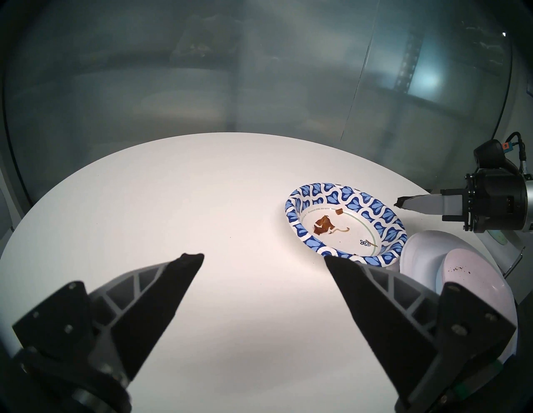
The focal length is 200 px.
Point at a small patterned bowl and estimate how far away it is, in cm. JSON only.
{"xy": [339, 221], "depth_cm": 34.5}
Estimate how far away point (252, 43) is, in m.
0.567
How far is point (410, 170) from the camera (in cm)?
106.4
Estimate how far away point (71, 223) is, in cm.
25.9
